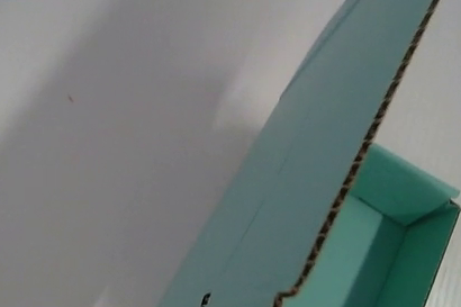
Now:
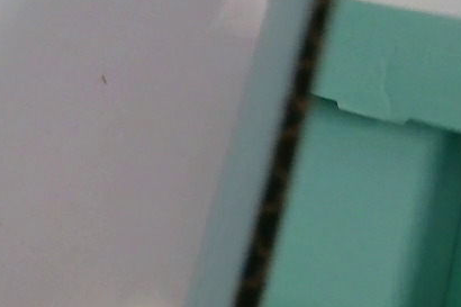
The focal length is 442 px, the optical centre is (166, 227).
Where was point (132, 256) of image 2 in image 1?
[101, 242]
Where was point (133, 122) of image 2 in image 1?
[92, 133]
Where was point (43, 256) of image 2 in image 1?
[20, 247]
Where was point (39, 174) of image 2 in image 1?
[12, 177]
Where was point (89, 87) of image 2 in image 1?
[52, 105]
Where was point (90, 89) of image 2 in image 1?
[53, 107]
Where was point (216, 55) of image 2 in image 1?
[156, 82]
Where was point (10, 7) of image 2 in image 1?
out of view
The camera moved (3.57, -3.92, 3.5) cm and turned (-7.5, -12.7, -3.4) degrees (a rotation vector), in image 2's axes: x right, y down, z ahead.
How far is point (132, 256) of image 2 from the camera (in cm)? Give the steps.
In image 1: (101, 242)
Lens distortion: small
Corrected for the turn = (101, 242) rotated by (7.5, 12.7, 3.4) degrees = (200, 183)
Shift in y = 183 - 256 = -73 px
Pixels from centre = 183 - 227 = -44 px
Depth = (focal length * move down - pixels from centre * move ahead) / shift = (442 * (-3.92) - (-44) * 3.5) / (-73) = (-1732.64 - (-154)) / (-73) = -1578.64 / (-73) = 21.6 cm
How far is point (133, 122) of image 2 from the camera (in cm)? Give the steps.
In image 1: (92, 133)
Lens distortion: small
Corrected for the turn = (92, 133) rotated by (7.5, 12.7, 3.4) degrees = (197, 70)
Shift in x = 197 - 133 = 64 px
Pixels from centre = 197 - 166 = 31 px
Depth = (focal length * move right - pixels from centre * move ahead) / shift = (442 * 3.57 - 31 * 3.5) / 64 = (1577.94 - 108.5) / 64 = 1469.44 / 64 = 23.0 cm
